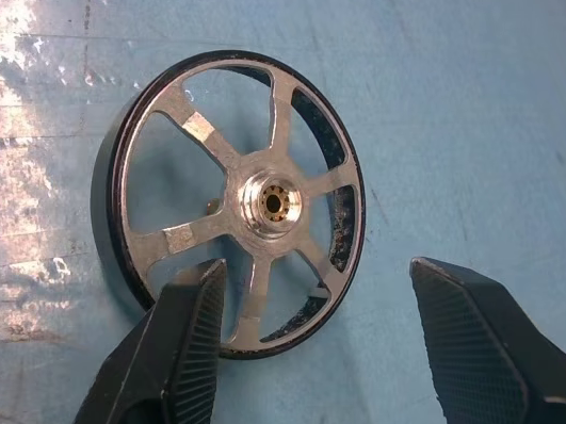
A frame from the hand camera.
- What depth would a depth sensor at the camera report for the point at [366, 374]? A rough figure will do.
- 0.15 meters
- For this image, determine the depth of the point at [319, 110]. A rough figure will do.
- 0.14 meters
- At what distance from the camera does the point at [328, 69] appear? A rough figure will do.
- 0.19 meters
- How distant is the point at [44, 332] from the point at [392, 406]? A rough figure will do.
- 0.12 meters
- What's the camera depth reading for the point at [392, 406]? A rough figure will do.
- 0.15 meters
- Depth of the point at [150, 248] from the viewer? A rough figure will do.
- 0.10 meters
